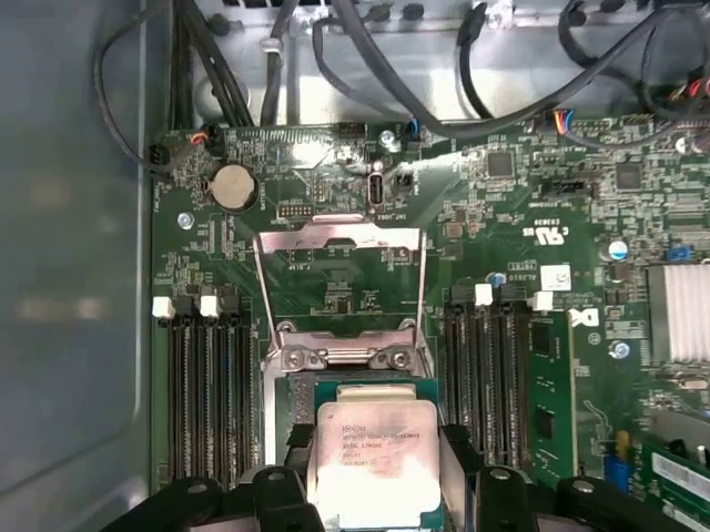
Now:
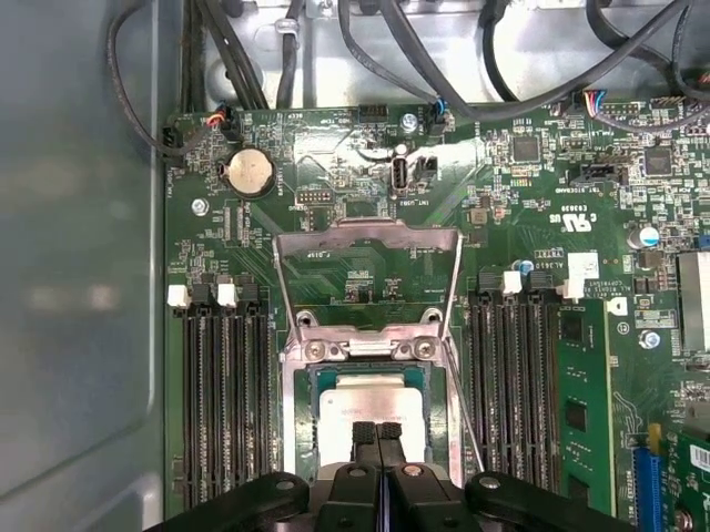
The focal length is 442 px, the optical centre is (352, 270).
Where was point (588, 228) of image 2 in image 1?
[560, 242]
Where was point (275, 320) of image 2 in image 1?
[258, 330]
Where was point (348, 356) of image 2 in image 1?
[327, 365]
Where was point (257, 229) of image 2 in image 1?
[241, 242]
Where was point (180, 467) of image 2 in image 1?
[165, 471]
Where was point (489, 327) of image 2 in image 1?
[464, 337]
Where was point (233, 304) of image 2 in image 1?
[215, 315]
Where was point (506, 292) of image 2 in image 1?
[477, 304]
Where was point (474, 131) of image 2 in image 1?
[450, 147]
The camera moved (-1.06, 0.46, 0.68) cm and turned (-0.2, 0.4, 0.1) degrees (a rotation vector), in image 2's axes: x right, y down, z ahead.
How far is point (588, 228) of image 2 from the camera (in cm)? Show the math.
Match in image 1: (560, 242)
Lens distortion: small
With the camera's turn undone = (560, 242) rotated by (0.2, -0.4, -0.1) degrees = (556, 240)
Parallax in x = 556 - 588 = -32 px
Pixels from centre = 556 - 352 = 204 px
Depth = (focal length · move right - pixels from centre · move ahead) / parallax = (442 · (-1.06) - 204 · 0.68) / (-32) = (-468.52 - 138.72) / (-32) = -607.24 / (-32) = 19.0 cm
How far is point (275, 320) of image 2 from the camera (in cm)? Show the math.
Match in image 1: (258, 330)
Lens distortion: small
With the camera's turn undone = (258, 330) rotated by (0.2, -0.4, -0.1) degrees = (255, 329)
Parallax in x = 255 - 275 = -20 px
Pixels from centre = 255 - 352 = -97 px
Depth = (focal length · move right - pixels from centre · move ahead) / parallax = (442 · (-1.06) - (-97) · 0.68) / (-20) = (-468.52 - (-65.96)) / (-20) = -402.56 / (-20) = 20.1 cm
